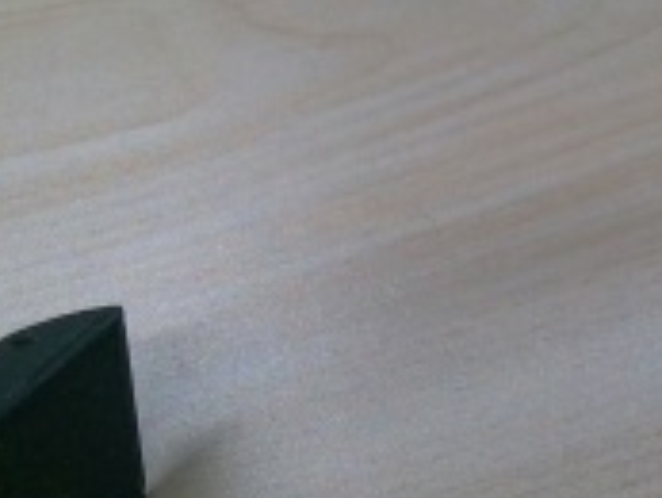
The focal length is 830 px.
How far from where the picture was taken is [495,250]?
13.8cm

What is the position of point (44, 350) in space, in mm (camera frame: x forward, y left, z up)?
(86, 28, -10)

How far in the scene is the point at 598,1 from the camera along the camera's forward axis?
0.165 metres

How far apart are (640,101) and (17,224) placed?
0.115 metres

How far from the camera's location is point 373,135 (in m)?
0.154

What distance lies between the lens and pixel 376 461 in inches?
4.81

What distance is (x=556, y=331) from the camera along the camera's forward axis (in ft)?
0.422

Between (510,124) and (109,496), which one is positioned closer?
(109,496)

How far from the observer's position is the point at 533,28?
16.3 centimetres

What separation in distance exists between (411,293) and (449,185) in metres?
0.023

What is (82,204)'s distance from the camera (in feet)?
0.505

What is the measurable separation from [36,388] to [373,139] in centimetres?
8.8

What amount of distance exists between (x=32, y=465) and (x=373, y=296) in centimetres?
6.7

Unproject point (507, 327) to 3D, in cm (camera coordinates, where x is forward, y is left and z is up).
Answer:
(13.0, -2.8, -1.3)

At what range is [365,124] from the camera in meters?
0.156

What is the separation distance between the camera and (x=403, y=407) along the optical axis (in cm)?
12.6

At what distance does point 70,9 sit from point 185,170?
0.052 metres

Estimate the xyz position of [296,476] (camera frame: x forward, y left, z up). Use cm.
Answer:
(12.3, 0.5, -3.3)

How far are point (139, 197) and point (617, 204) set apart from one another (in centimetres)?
8.4

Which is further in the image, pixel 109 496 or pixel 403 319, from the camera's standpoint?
pixel 403 319
